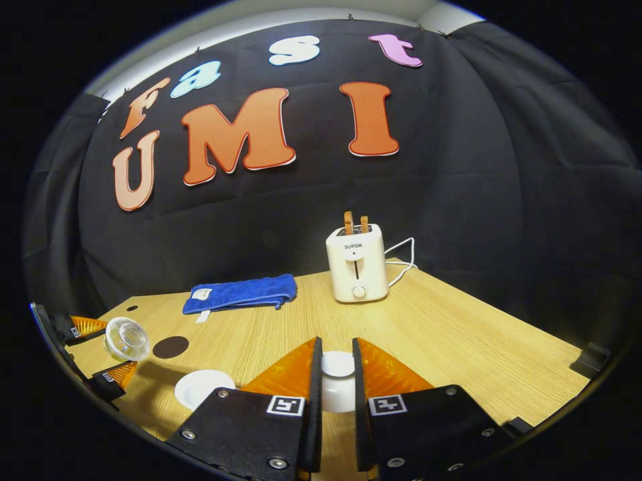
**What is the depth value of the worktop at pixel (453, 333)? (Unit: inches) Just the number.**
9.7

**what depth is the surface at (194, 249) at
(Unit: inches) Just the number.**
24.8

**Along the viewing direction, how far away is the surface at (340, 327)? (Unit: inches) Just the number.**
13.9

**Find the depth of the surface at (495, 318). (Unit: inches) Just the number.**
9.3

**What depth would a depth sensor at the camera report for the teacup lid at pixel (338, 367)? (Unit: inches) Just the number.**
4.3

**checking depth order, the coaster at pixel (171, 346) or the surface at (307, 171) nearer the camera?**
coaster at pixel (171, 346)

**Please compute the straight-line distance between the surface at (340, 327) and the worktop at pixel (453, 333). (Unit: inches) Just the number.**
7.7

